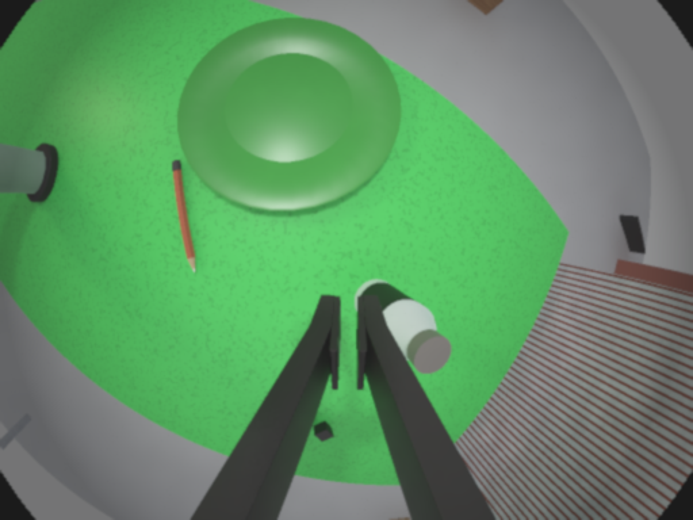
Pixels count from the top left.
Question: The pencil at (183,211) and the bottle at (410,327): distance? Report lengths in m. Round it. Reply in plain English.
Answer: Between the pencil at (183,211) and the bottle at (410,327), the distance is 0.24 meters.

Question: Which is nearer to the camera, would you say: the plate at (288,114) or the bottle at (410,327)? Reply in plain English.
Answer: Between the plate at (288,114) and the bottle at (410,327), the one closer to the camera is the bottle.

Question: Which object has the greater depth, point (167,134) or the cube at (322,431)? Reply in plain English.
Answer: Of point (167,134) and the cube at (322,431), the more remote from the camera is the cube at (322,431).

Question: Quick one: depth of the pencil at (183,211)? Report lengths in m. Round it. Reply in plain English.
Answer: The pencil at (183,211) is at a depth of 0.22 meters.

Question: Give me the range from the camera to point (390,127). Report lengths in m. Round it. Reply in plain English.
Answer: The distance between the lens and point (390,127) is 0.25 meters.

